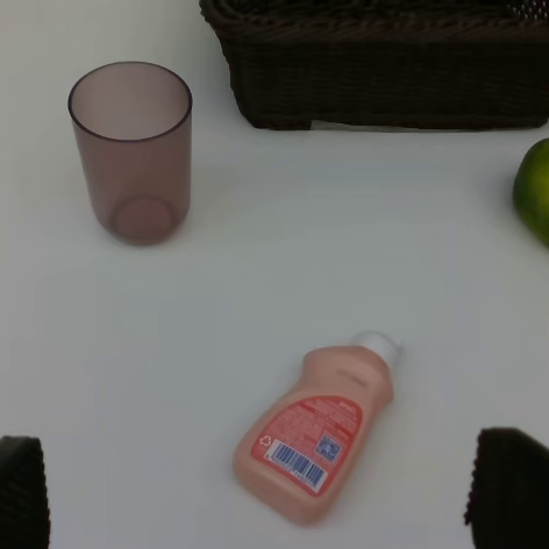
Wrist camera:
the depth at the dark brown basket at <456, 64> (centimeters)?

I'd say 47.3 centimeters.

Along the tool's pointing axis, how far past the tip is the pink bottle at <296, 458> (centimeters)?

18.9 centimeters more.

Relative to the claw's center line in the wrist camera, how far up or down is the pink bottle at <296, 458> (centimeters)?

It's 14.3 centimeters down.

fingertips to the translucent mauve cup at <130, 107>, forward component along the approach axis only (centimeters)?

That'd be 34.4 centimeters.

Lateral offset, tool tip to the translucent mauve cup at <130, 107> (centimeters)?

Probably 6.8 centimeters left.

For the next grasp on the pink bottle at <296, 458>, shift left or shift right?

Right, judging by the image.

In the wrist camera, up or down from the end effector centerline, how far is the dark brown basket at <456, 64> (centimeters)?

Move 2.4 centimeters up.

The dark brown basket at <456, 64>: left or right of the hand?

Hmm, right.

